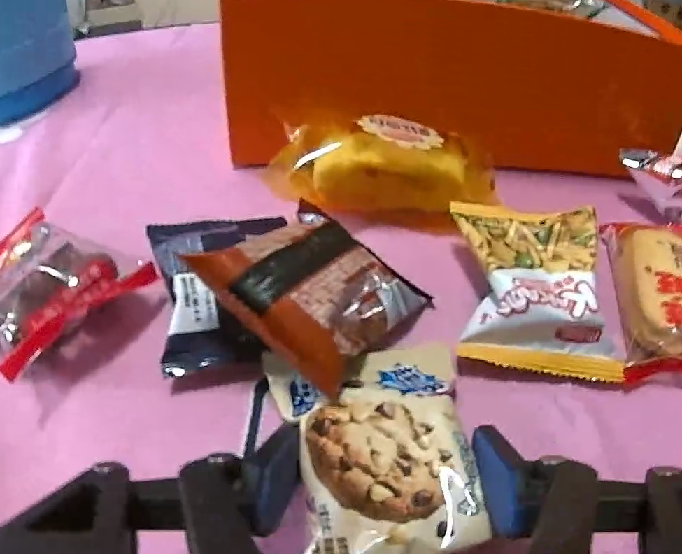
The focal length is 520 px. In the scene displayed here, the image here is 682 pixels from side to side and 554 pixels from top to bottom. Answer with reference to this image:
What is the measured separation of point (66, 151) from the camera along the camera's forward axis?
0.322 m

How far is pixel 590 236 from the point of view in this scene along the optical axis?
20.6cm

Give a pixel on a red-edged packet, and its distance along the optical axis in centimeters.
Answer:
(33, 292), 18.1 centimeters

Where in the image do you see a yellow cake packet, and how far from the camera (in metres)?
[382,170], 0.237 metres

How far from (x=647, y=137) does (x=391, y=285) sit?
213mm

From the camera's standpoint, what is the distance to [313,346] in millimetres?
165

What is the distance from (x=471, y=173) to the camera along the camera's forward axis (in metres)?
0.248

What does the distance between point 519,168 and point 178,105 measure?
24.7 centimetres

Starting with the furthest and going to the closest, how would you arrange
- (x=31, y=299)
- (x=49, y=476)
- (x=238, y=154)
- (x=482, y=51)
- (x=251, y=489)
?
(x=238, y=154)
(x=482, y=51)
(x=31, y=299)
(x=49, y=476)
(x=251, y=489)

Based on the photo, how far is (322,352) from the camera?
0.541ft

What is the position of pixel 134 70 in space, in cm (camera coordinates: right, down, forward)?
(-19.2, -18.8, 42.6)

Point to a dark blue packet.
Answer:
[201, 292]

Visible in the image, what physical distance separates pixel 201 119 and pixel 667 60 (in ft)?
0.997

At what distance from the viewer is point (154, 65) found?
1.417 ft

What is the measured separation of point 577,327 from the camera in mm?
184

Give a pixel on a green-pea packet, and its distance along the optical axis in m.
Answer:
(536, 285), 0.193 m

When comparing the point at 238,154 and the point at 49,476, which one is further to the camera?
the point at 238,154

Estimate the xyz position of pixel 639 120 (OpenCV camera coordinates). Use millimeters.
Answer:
(181, -100, 273)

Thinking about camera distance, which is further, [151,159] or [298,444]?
[151,159]

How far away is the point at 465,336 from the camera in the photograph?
0.636 ft

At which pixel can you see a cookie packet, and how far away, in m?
[389,474], 0.126 m

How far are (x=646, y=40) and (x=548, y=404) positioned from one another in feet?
0.699

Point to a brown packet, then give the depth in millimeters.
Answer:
(306, 299), 174 millimeters
